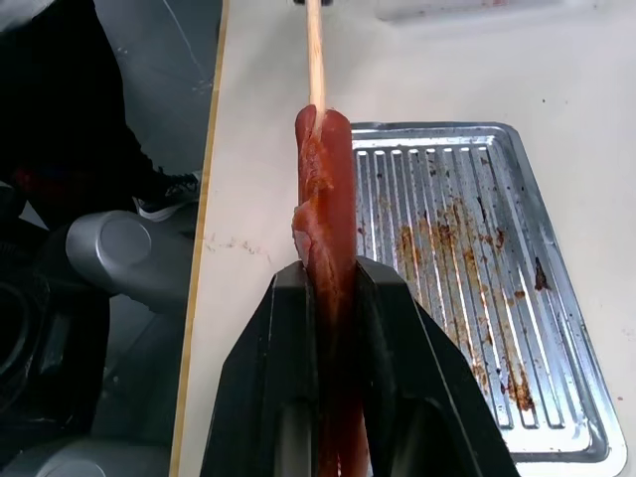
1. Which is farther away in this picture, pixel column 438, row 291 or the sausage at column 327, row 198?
Pixel column 438, row 291, it's more distant.
